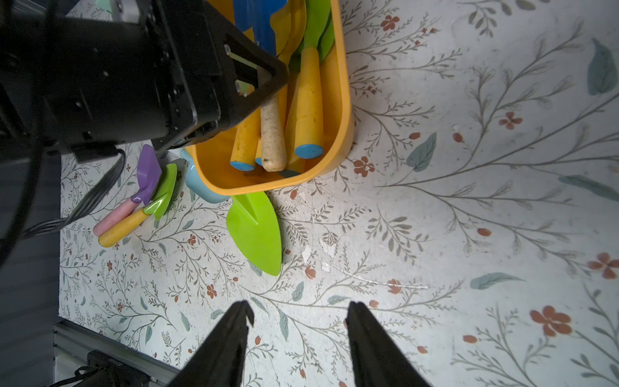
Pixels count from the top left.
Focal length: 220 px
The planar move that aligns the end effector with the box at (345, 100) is 3.1 cm to the right and 7.2 cm up.
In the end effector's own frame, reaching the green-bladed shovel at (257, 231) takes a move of 5.3 cm to the left, 7.1 cm down and 15.1 cm forward.
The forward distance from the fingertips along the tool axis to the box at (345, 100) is 9.9 cm.
